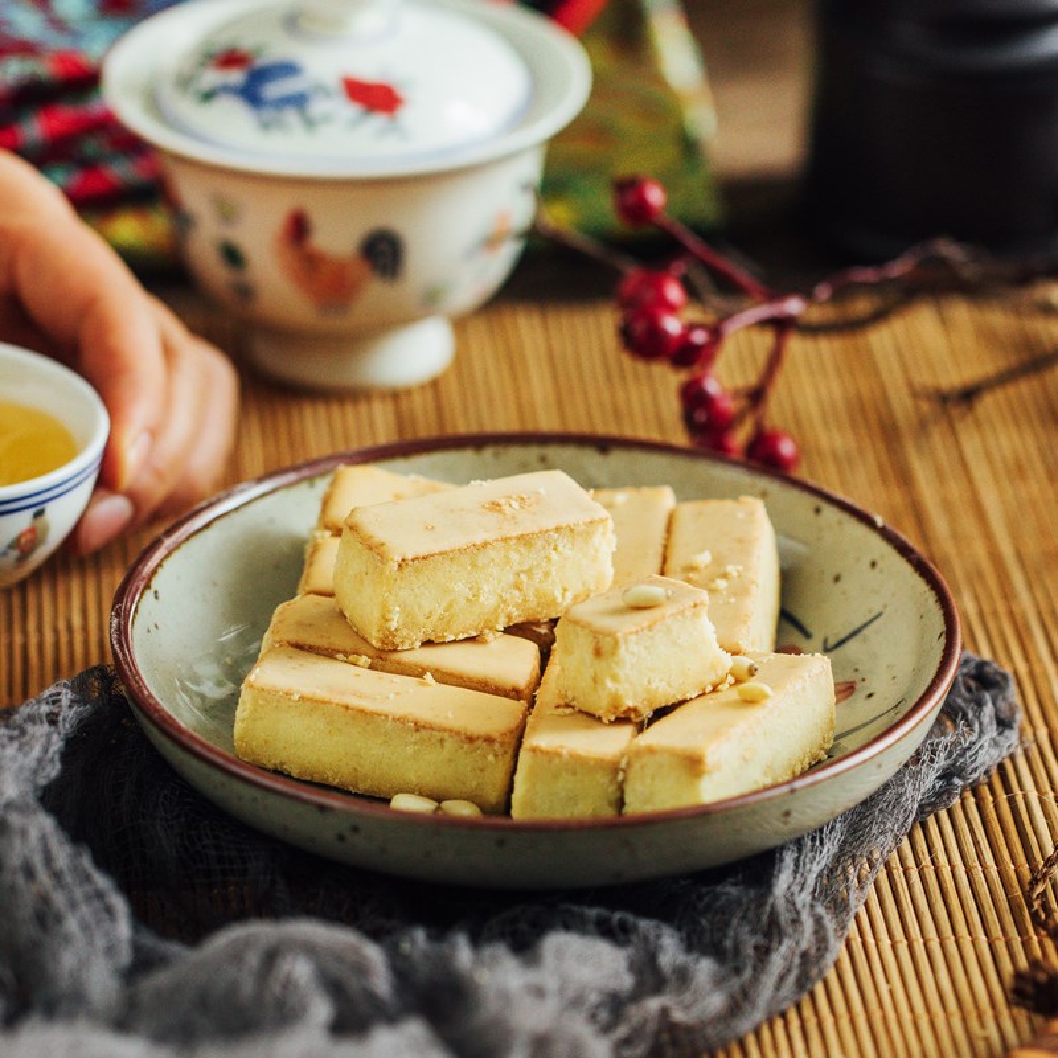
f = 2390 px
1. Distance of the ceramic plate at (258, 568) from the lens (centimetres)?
51.7cm
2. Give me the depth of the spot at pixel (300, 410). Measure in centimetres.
66.0cm
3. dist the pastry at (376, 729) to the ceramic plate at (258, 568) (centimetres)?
7.8cm
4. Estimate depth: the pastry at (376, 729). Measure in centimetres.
45.1cm
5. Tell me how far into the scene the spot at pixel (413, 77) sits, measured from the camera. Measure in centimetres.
62.5cm
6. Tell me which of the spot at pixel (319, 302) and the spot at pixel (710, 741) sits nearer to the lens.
The spot at pixel (710, 741)
